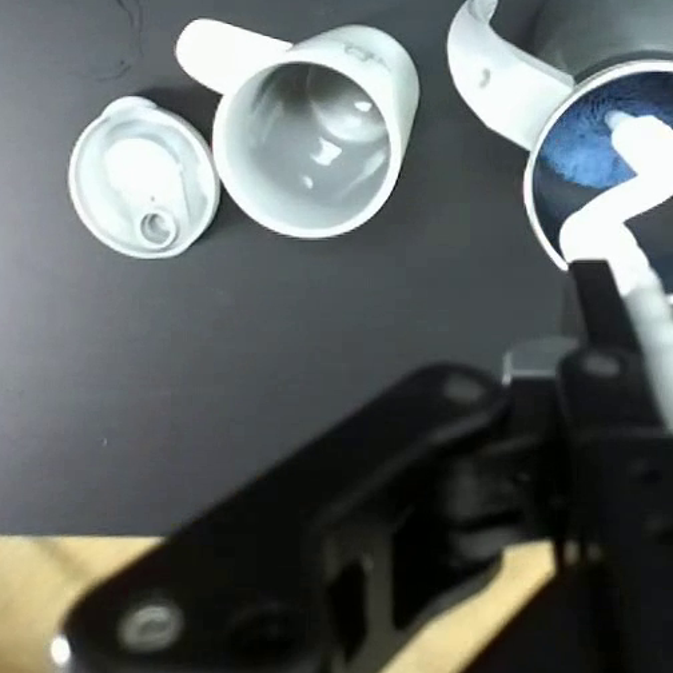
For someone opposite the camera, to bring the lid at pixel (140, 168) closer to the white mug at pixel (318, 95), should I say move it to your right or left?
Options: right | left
left
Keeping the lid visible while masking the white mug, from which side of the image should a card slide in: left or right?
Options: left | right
right
